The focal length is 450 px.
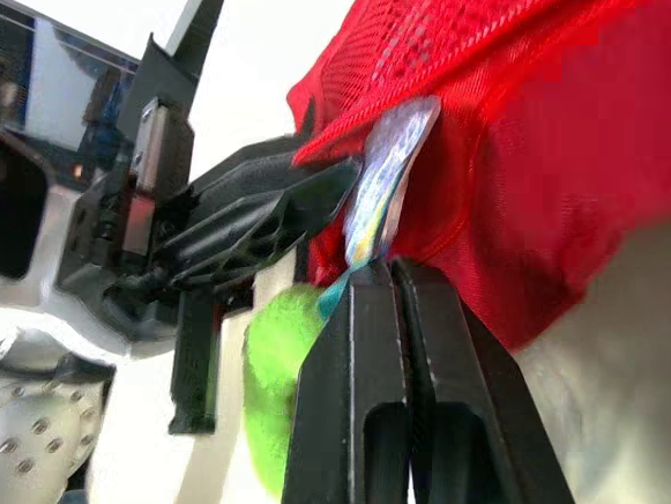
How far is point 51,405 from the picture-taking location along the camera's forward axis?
21.1cm

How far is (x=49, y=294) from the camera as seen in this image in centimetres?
14.1

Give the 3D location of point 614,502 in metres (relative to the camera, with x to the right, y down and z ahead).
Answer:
(0.067, 0.060, 0.107)

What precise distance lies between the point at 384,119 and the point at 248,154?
0.143ft

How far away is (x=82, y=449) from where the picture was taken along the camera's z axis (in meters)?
0.222

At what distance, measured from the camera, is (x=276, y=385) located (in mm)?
122

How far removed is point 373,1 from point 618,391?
5.66 inches

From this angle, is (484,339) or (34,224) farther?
(34,224)

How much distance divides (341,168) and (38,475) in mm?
212

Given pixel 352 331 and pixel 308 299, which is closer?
pixel 352 331

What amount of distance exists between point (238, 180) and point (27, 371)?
0.482 ft

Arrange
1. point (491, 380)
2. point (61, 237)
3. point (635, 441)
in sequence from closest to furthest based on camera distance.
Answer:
point (491, 380), point (635, 441), point (61, 237)

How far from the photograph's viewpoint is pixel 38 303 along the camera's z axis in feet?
0.464

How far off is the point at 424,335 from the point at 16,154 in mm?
131

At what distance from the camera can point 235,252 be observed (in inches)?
4.83

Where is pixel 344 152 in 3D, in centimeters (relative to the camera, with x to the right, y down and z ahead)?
(0.2, -2.5, 11.3)

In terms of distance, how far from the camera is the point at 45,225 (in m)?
0.141

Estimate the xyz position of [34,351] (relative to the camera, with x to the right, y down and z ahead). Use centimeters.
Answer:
(-12.9, 4.3, 19.3)

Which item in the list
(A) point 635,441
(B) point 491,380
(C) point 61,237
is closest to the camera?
(B) point 491,380

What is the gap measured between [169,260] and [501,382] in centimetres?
10.7

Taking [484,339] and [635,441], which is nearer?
[484,339]

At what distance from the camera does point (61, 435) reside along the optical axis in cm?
21.5

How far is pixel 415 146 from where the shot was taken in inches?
3.67
